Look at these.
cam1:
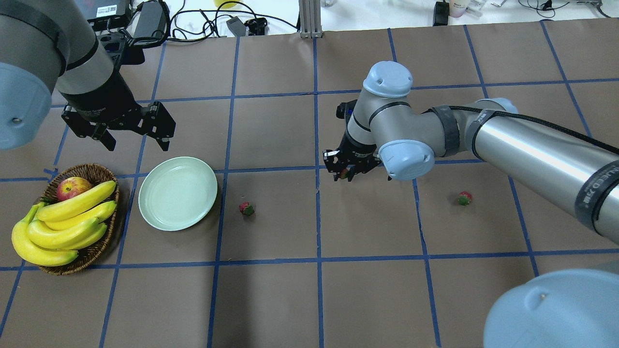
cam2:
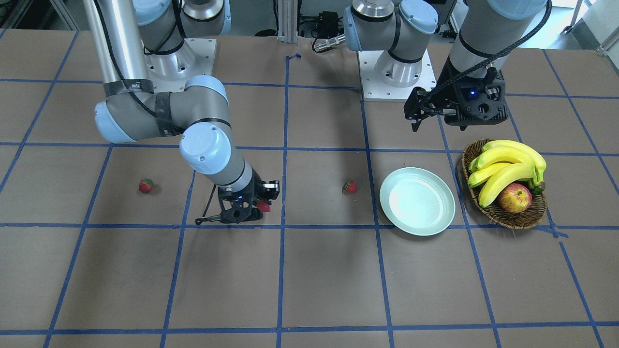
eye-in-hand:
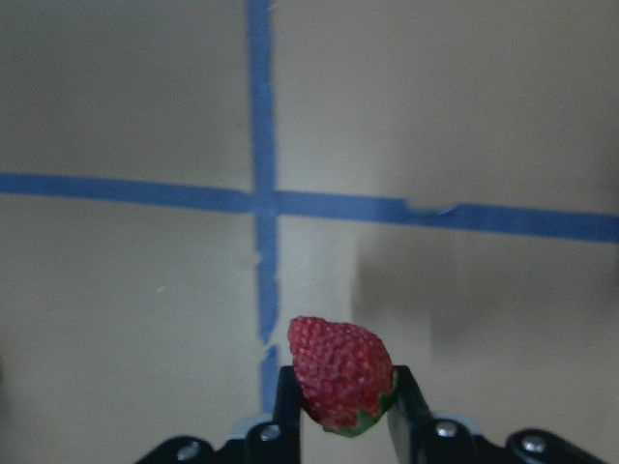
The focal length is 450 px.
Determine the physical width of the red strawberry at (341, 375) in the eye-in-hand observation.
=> 29mm
